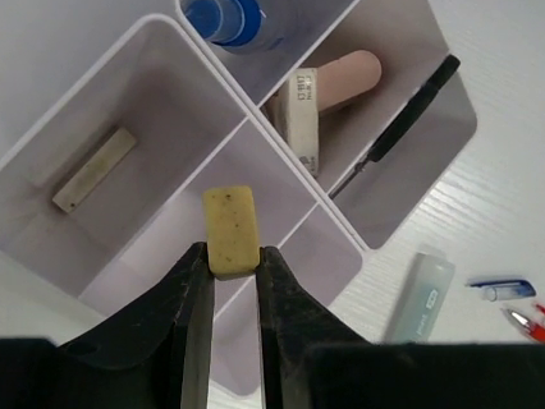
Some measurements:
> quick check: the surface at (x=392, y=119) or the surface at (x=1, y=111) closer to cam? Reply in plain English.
Between the surface at (x=392, y=119) and the surface at (x=1, y=111), the one that comes first in depth is the surface at (x=392, y=119).
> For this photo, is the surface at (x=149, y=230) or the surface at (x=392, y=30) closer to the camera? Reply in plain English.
Between the surface at (x=392, y=30) and the surface at (x=149, y=230), the nearer to the camera turns out to be the surface at (x=392, y=30).
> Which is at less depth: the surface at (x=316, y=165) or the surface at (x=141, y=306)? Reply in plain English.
When the surface at (x=316, y=165) and the surface at (x=141, y=306) are compared by distance to the camera, the closer is the surface at (x=141, y=306).
